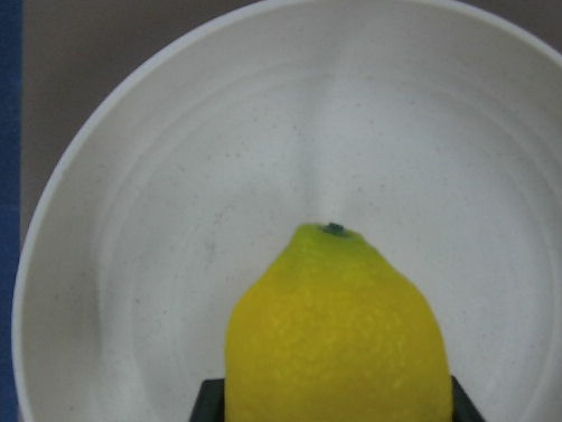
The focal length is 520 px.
What's the z-distance of pixel (255, 202) from the camera in centimeters?
Answer:
17.0 cm.
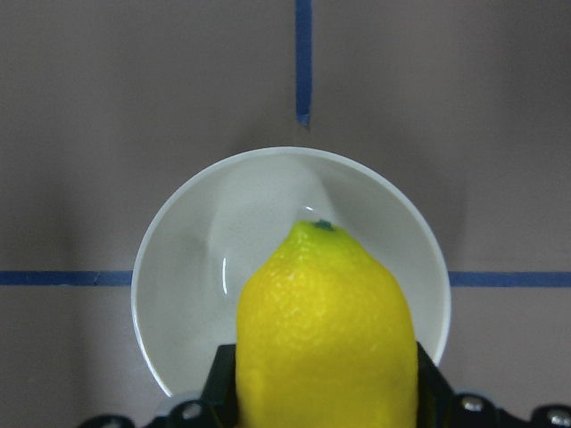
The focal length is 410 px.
What's the z-distance of pixel (56, 316) from the camera in centimeters?
Answer:
28.1 cm.
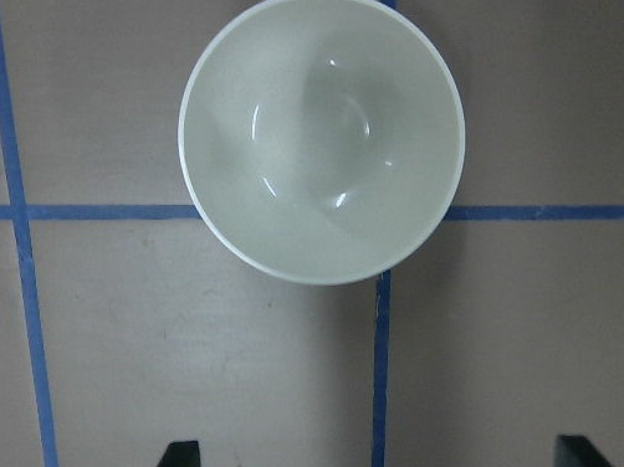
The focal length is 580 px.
What's the z-distance of pixel (404, 283) from the camera in centimeters?
Answer:
35.7 cm.
